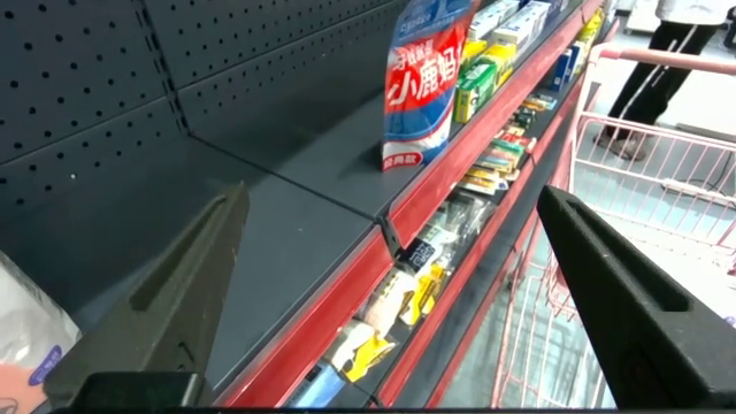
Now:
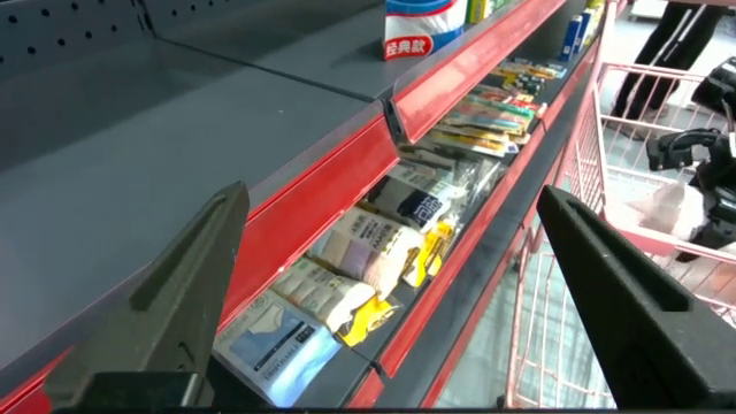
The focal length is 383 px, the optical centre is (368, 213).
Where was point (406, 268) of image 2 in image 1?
[402, 308]
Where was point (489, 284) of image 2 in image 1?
[483, 302]
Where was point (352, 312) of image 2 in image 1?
[354, 350]
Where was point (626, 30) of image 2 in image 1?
[622, 43]
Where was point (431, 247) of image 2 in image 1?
[425, 289]
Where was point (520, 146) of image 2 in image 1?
[510, 183]
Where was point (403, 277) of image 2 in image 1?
[399, 316]
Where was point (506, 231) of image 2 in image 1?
[500, 253]
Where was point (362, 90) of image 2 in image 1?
[364, 207]
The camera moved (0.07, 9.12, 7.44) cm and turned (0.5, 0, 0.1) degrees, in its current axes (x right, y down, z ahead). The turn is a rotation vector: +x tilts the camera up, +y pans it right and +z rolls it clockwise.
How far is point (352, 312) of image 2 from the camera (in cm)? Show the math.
Same point in image 1: (354, 350)
Lens distortion: small
Without the rotation = (354, 350) rotated by (-0.5, 0, -0.1) degrees = (354, 354)
Parallax in y = 354 − 312 = 42 px
Pixels from centre = 354 − 213 = 141 px
Depth = (focal length × move down − pixels from centre × move ahead) ÷ parallax = (383 × 9.12 − 141 × 7.44) ÷ 42 = (3492.96 − 1049.04) ÷ 42 = 2443.92 ÷ 42 = 58.2 cm
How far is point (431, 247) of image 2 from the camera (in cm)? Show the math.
Same point in image 1: (425, 289)
Lens distortion: small
Without the rotation = (425, 289) rotated by (-0.5, 0, -0.1) degrees = (425, 292)
Parallax in y = 292 − 247 = 45 px
Pixels from centre = 292 − 213 = 79 px
Depth = (focal length × move down − pixels from centre × move ahead) ÷ parallax = (383 × 9.12 − 79 × 7.44) ÷ 45 = (3492.96 − 587.76) ÷ 45 = 2905.2 ÷ 45 = 64.6 cm
